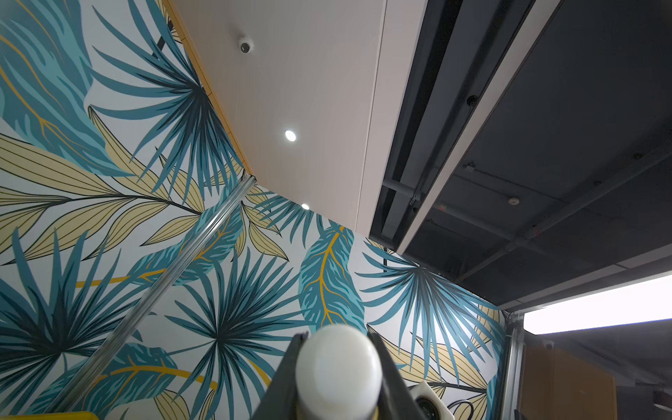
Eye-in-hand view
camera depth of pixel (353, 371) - 6.6 centimetres
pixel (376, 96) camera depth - 173.7 centimetres
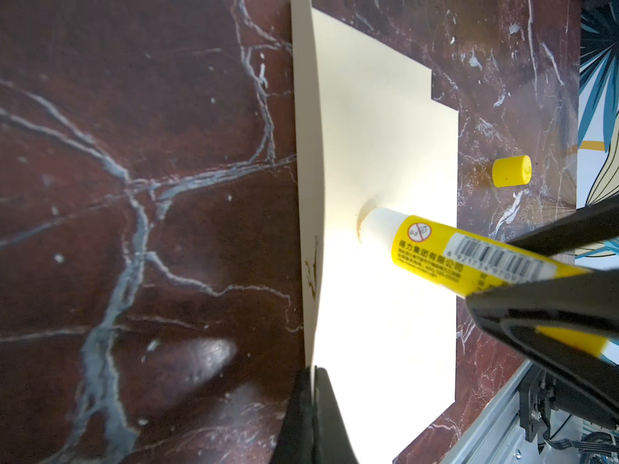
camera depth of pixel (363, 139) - 14.0 centimetres
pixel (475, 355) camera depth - 23.9 centimetres
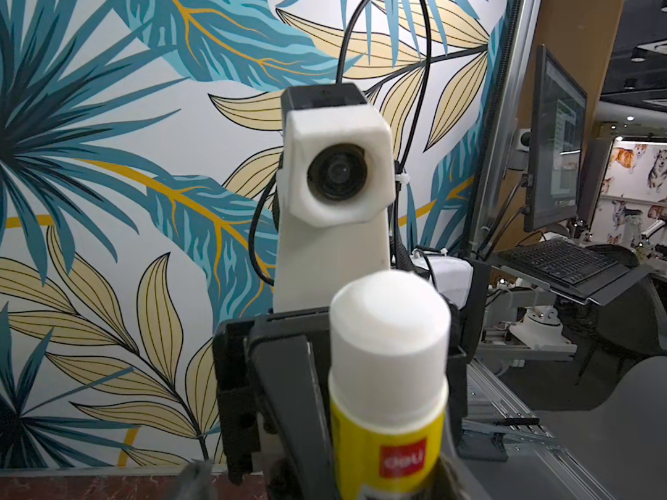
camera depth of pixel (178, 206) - 63.9 centimetres
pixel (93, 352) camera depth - 67.2 centimetres
